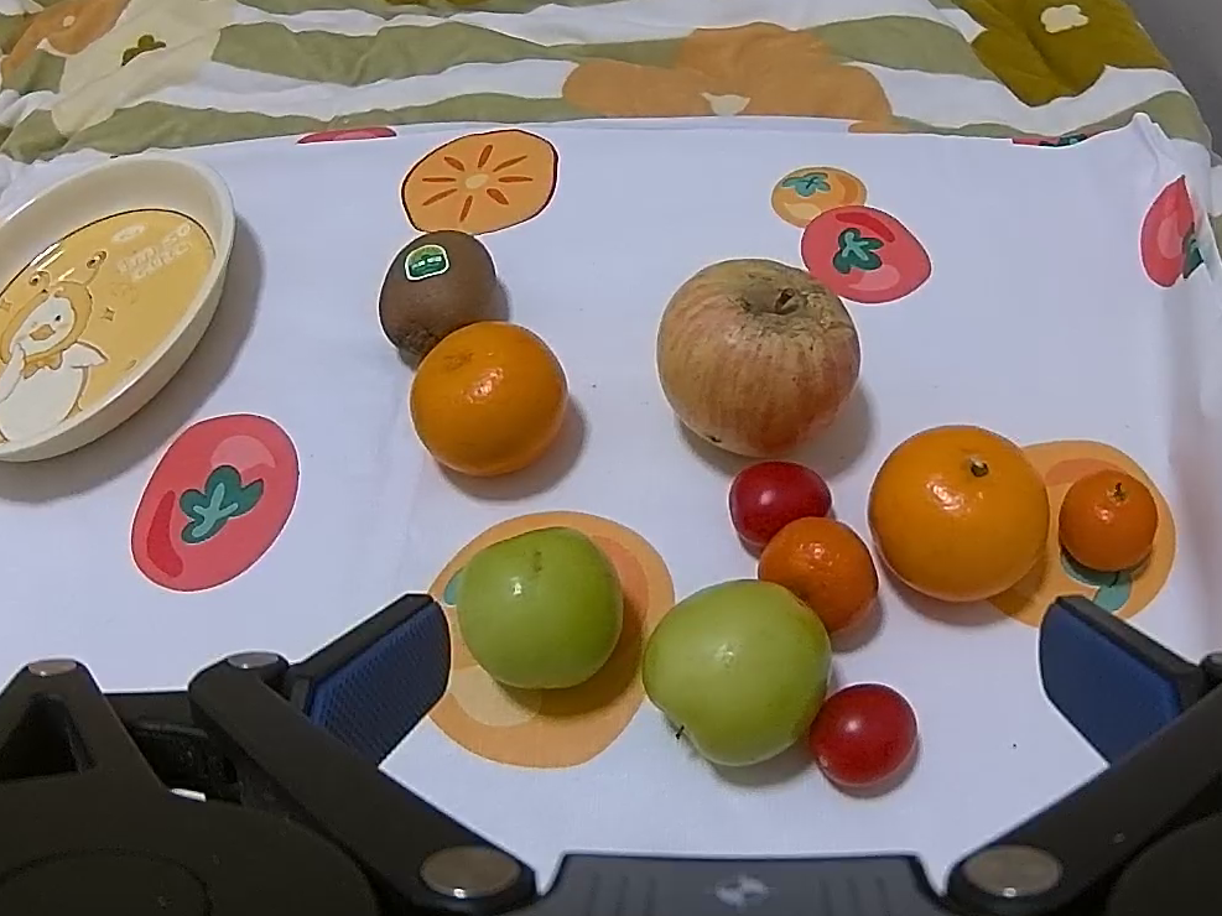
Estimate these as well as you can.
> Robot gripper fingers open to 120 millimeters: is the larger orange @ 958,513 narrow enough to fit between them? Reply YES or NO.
YES
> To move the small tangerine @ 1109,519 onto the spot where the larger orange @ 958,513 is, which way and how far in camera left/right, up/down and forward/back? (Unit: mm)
61 millimeters left, 7 millimeters up and 18 millimeters back
